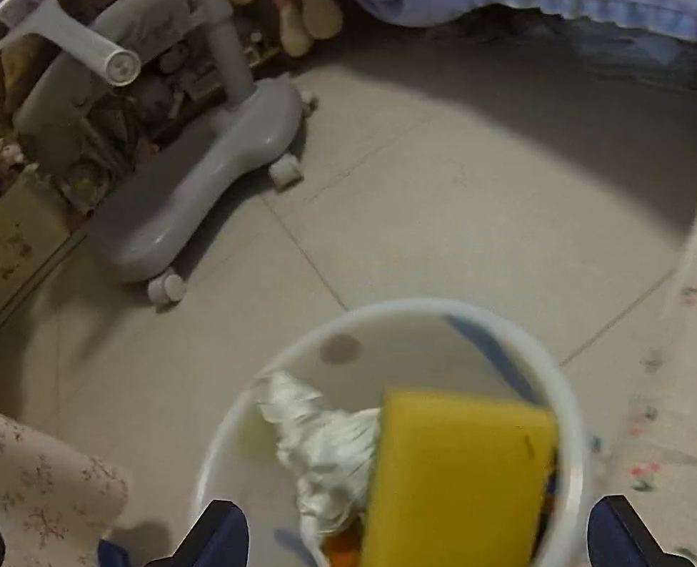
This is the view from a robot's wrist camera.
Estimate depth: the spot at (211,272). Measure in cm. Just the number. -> 98.0
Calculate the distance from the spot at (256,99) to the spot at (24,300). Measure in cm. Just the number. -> 95.9
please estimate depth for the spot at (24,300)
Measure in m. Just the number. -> 1.449
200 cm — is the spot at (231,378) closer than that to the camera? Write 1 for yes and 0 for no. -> 1
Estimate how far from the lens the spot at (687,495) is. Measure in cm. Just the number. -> 13.7
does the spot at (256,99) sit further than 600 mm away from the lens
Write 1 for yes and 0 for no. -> 1
